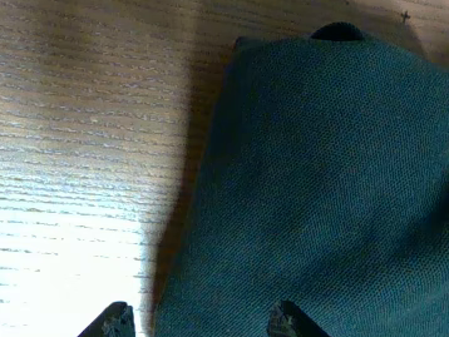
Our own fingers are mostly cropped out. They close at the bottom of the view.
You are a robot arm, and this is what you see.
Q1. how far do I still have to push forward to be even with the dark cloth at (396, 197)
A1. Estimated 5.2 centimetres.

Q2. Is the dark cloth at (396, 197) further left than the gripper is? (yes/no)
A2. No

